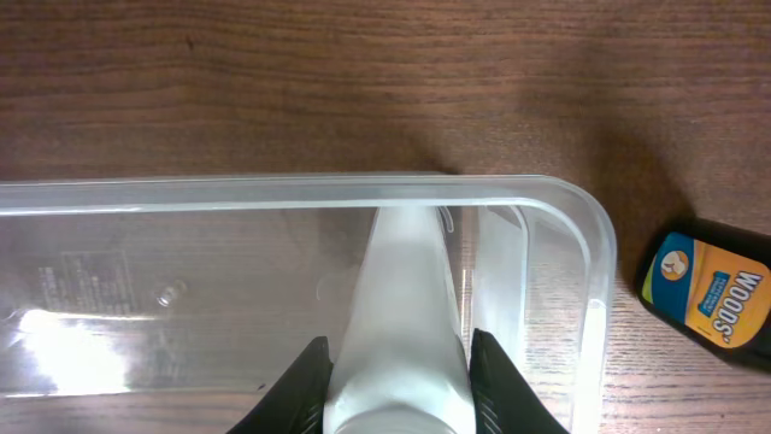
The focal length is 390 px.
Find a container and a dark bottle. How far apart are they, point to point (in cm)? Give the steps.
Container: pixel (177, 279), depth: about 19.7 cm
Dark bottle: pixel (702, 283), depth: about 16.2 cm
Offset across the image: about 23.7 cm
Depth offset = 19.7 - 16.2 = 3.5 cm
Total distance = sqrt(offset across the image^2 + depth offset^2) = sqrt(23.7^2 + 3.5^2) = 24.0 cm
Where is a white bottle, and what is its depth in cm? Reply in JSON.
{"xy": [400, 391], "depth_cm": 8.0}
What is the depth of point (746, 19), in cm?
17.6
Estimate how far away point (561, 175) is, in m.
0.189
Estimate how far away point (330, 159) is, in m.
0.184
